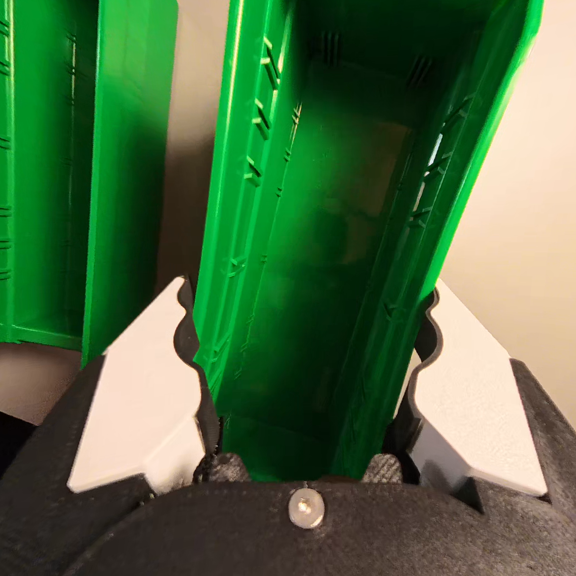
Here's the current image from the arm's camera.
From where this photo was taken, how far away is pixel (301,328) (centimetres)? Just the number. 21.4
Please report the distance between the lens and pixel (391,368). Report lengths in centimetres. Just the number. 12.9
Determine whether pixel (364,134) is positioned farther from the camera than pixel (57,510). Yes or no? Yes.
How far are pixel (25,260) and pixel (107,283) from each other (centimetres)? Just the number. 10.1
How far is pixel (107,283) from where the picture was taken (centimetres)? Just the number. 20.9
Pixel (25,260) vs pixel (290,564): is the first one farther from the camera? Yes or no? Yes.
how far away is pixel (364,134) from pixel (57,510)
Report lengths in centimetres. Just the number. 20.8
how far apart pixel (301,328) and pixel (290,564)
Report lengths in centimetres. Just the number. 17.2
